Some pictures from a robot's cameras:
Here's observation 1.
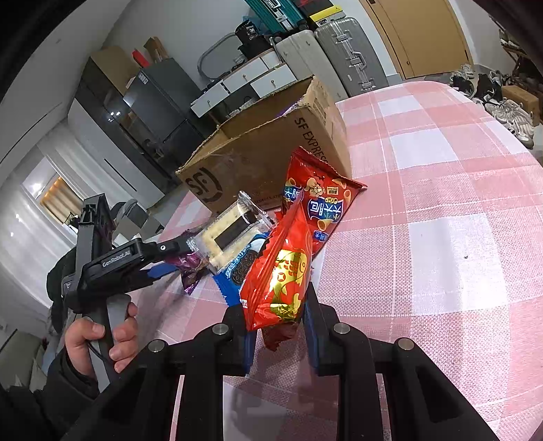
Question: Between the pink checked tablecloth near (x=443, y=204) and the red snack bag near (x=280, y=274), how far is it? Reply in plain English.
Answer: Straight-line distance, the red snack bag near (x=280, y=274) to the pink checked tablecloth near (x=443, y=204): 17cm.

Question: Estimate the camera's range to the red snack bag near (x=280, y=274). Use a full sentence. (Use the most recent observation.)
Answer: The red snack bag near (x=280, y=274) has a depth from the camera of 10cm.

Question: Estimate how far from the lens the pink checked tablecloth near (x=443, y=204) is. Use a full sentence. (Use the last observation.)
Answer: The pink checked tablecloth near (x=443, y=204) is at a depth of 15cm.

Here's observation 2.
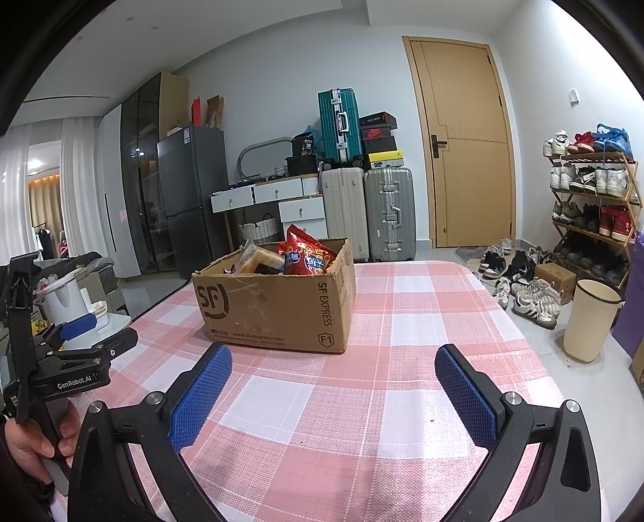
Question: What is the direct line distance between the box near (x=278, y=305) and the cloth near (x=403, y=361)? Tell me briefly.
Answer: Straight-line distance, the box near (x=278, y=305) to the cloth near (x=403, y=361): 17cm.

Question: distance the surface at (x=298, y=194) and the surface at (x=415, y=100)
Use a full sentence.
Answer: The surface at (x=298, y=194) and the surface at (x=415, y=100) are 176cm apart.

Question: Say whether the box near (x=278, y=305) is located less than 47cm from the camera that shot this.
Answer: yes

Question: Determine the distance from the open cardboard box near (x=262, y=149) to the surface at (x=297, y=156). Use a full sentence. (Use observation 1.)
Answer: The distance separating the open cardboard box near (x=262, y=149) and the surface at (x=297, y=156) is roughly 6cm.

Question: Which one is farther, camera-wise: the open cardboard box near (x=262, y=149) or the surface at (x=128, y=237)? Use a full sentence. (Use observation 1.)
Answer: Measured from the camera, the farther of the open cardboard box near (x=262, y=149) and the surface at (x=128, y=237) is the surface at (x=128, y=237).

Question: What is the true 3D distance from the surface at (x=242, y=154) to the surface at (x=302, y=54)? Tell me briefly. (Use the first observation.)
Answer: Straight-line distance, the surface at (x=242, y=154) to the surface at (x=302, y=54): 185cm.

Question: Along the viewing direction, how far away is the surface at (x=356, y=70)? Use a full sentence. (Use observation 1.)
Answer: The surface at (x=356, y=70) appears at a camera distance of 141cm.

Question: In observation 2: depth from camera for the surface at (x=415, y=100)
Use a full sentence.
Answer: Measured from the camera, the surface at (x=415, y=100) is 214cm away.

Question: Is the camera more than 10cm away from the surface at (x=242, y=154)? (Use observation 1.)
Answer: yes

